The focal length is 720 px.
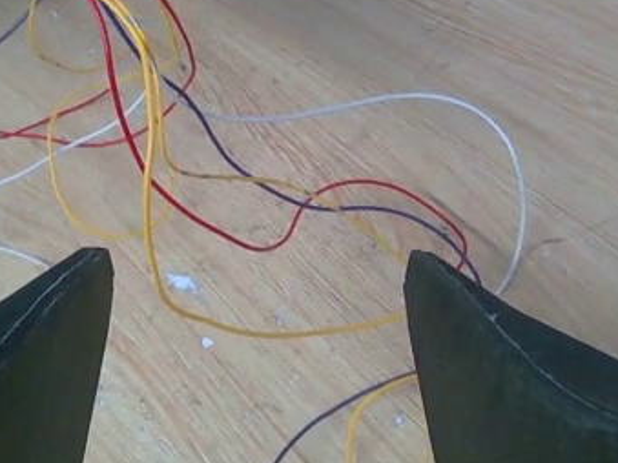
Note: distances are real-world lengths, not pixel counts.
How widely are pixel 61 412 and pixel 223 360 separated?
216mm

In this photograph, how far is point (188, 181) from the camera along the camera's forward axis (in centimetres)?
38.3

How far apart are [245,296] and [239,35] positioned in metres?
0.176

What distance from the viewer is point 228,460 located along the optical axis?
30.7 cm

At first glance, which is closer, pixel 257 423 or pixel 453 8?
pixel 257 423

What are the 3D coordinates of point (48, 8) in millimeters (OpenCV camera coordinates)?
(-180, -154, 476)

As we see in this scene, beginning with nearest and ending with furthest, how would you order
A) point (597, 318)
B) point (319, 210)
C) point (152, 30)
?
point (597, 318)
point (319, 210)
point (152, 30)

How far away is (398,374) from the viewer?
31.3cm

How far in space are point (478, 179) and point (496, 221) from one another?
0.082ft

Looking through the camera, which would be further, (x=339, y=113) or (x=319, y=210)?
(x=339, y=113)

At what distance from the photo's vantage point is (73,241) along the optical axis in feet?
1.231

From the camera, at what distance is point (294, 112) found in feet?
1.296

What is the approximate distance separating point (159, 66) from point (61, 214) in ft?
0.363

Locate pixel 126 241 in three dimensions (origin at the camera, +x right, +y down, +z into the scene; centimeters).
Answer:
(-9.5, 0.5, 37.0)

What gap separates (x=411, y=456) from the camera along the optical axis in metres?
0.295

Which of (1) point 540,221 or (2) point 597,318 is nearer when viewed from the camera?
(2) point 597,318

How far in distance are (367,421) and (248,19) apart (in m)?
0.257

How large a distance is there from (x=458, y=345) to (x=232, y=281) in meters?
0.244

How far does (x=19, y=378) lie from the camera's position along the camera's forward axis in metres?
0.097

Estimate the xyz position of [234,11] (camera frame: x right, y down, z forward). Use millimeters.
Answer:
(-47, -139, 443)

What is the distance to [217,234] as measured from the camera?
1.193 ft

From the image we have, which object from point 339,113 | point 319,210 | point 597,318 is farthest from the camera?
point 339,113

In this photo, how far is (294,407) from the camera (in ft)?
1.028
